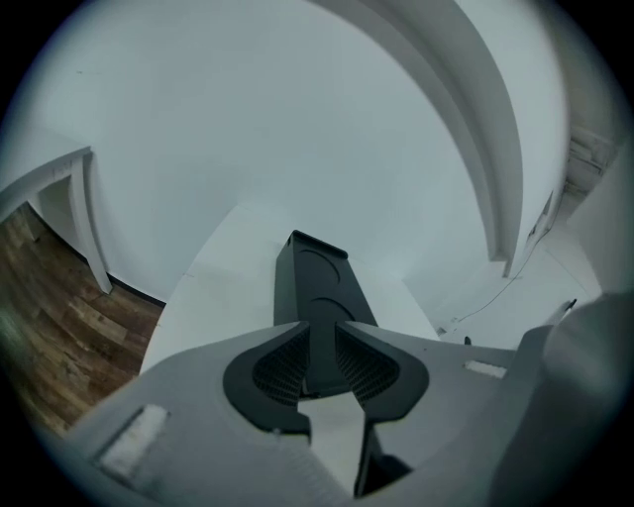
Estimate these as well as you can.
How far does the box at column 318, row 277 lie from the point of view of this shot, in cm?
20.2 centimetres.
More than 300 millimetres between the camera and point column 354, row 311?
No.
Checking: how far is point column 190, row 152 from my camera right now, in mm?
247 millimetres.
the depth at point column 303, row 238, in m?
0.257 metres.
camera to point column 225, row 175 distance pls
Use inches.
11.9 inches.
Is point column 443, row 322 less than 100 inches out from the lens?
Yes.
